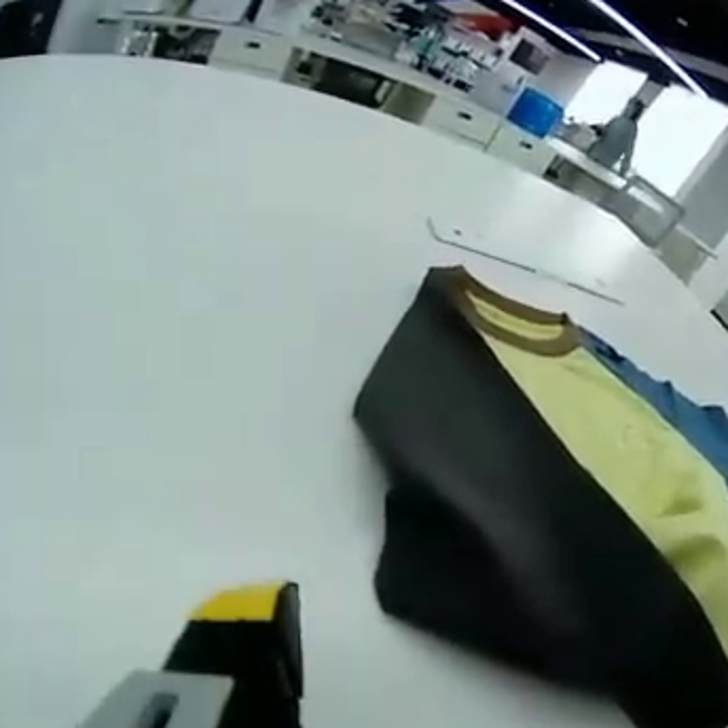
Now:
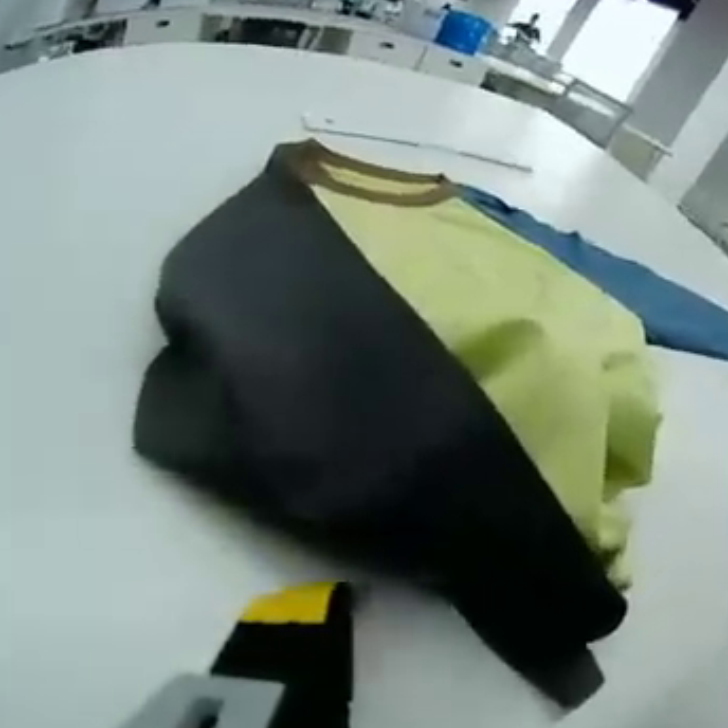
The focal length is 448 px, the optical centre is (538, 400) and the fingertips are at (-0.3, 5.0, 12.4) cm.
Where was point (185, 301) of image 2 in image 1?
[400, 451]
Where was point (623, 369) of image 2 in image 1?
[723, 529]
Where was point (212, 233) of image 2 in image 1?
[397, 369]
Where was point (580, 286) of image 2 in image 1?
[682, 446]
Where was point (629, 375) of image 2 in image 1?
out of view
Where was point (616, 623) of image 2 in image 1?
out of view
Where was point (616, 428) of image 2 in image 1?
out of view
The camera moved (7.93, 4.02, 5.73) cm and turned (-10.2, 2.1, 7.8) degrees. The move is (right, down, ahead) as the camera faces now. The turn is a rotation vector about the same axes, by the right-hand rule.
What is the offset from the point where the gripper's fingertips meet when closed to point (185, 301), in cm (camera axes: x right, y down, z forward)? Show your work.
Same point in image 1: (400, 451)
Lens distortion: too large to triangulate
Depth by eye ≈ 13.0 cm
Right of the camera ≈ -13.7 cm
Down from the camera ≈ -3.8 cm
From the fingertips = (right, down, depth) - fingertips = (-13.7, -3.8, 13.0) - (-0.3, 5.0, 12.4) = (-13.4, -8.8, 0.6) cm
Between the fingers? no
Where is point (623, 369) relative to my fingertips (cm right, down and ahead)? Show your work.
Same point in image 1: (723, 529)
Lens distortion: too large to triangulate
Depth by eye ≈ 17.0 cm
Right of the camera = (x - centre x) · depth / focal length = (623 - 538) · 17.0 / 448 = 3.2 cm
Down from the camera = (y - centre y) · depth / focal length = (369 - 400) · 17.0 / 448 = -1.2 cm
From the fingertips = (right, down, depth) - fingertips = (3.2, -1.2, 17.0) - (-0.3, 5.0, 12.4) = (3.5, -6.2, 4.6) cm
Between the fingers? no
